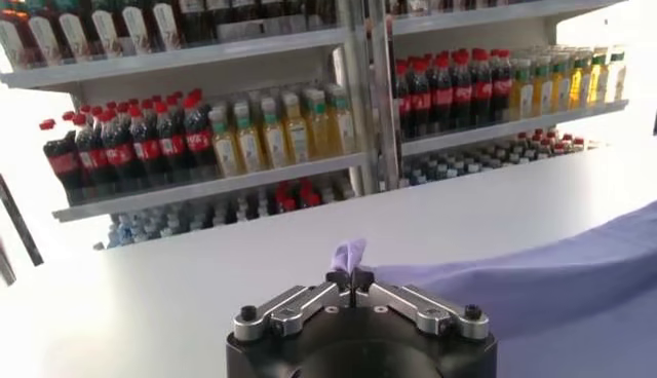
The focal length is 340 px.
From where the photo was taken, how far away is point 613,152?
57.0cm

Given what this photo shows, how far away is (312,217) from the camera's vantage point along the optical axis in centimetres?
48.5

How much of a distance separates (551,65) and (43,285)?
55.94 inches

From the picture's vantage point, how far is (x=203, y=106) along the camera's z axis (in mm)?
995

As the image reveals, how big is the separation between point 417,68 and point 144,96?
94.4 cm

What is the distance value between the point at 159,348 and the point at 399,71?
3.115 feet

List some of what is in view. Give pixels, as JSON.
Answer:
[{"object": "lavender cloth", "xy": [349, 254]}]

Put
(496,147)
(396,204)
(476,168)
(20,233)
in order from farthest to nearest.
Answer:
(496,147), (476,168), (20,233), (396,204)

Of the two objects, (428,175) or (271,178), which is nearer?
(271,178)

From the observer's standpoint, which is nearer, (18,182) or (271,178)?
(271,178)

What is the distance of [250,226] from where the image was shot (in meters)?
0.48

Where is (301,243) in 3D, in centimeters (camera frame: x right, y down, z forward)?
(-3.7, 6.4, 41.7)

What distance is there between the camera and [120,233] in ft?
3.66

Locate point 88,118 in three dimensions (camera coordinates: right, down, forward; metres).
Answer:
(-0.694, -0.210, 0.954)

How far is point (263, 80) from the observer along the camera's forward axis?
49.50 inches

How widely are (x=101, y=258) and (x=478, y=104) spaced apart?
1.09 meters

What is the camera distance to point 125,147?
0.92m

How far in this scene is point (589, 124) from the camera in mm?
1408
